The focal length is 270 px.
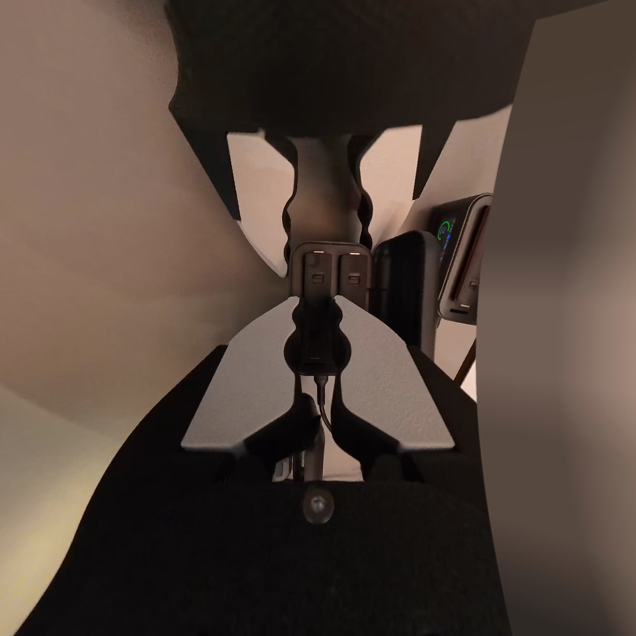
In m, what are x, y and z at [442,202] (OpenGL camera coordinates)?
(0.091, 0.085, -0.196)

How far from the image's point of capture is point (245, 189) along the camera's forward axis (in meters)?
0.121

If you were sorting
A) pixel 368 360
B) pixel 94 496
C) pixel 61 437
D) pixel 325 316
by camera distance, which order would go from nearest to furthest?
pixel 94 496 → pixel 368 360 → pixel 325 316 → pixel 61 437

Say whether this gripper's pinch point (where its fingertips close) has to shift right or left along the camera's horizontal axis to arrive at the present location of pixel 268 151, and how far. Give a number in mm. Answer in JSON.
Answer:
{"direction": "left", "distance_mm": 20}

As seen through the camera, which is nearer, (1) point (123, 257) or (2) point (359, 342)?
(2) point (359, 342)

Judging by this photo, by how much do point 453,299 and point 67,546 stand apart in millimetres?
416

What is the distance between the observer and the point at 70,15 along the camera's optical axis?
0.501 ft

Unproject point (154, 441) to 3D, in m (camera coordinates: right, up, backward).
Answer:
(-0.039, -0.030, -0.064)

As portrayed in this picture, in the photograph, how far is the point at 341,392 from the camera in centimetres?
7.7

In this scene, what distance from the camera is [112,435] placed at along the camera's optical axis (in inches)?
9.10

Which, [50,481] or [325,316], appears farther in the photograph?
[50,481]

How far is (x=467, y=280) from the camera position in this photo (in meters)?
0.157

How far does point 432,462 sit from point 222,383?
0.194 ft

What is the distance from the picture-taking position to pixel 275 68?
68 millimetres

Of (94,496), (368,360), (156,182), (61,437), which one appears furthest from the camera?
(61,437)

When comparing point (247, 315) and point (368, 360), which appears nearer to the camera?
point (368, 360)

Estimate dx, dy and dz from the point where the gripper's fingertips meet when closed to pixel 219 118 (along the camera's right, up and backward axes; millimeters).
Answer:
(-36, 64, 47)

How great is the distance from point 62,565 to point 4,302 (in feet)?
0.797

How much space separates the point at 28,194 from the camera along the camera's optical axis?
0.578 ft

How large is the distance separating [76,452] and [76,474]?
0.024m

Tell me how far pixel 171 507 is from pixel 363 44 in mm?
85

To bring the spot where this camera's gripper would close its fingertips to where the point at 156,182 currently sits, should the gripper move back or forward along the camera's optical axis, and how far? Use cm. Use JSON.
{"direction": "forward", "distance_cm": 3.5}

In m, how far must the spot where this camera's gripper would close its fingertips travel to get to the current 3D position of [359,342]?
0.053

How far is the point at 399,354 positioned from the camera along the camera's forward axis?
0.091m

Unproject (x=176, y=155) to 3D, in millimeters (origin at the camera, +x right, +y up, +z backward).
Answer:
(-94, 107, -176)

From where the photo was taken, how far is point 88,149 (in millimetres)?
172

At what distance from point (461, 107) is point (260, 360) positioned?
80mm
